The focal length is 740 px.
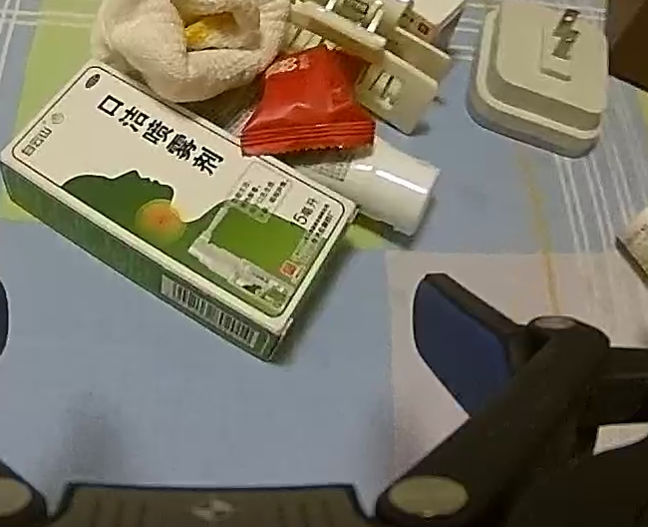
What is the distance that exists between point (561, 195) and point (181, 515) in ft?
0.922

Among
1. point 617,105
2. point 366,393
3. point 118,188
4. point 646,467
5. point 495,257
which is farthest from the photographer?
point 617,105

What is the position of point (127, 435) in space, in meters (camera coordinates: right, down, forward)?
(-0.064, 0.060, 0.240)

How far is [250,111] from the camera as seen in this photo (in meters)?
0.286

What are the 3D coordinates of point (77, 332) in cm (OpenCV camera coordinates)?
(-8.5, 2.6, 25.0)

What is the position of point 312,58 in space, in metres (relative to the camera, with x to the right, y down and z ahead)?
(-0.004, -0.076, 0.271)

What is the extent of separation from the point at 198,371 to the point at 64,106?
4.16 inches

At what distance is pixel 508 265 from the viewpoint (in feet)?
0.971

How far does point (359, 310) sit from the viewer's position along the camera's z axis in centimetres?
27.6

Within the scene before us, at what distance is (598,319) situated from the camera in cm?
29.4

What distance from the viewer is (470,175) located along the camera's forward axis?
0.310 meters

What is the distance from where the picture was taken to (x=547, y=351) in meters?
0.101

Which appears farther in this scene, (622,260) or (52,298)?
(622,260)

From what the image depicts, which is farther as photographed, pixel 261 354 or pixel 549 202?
pixel 549 202

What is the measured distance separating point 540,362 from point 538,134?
23.8cm

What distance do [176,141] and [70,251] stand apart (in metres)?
0.057

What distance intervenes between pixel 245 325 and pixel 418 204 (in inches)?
3.03

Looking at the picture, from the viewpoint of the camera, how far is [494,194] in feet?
1.014

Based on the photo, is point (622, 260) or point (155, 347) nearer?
point (155, 347)

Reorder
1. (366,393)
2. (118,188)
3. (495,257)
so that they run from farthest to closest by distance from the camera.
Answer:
(495,257), (366,393), (118,188)

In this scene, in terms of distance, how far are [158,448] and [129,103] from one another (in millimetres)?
122

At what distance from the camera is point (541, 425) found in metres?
0.082

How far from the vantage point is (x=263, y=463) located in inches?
9.71
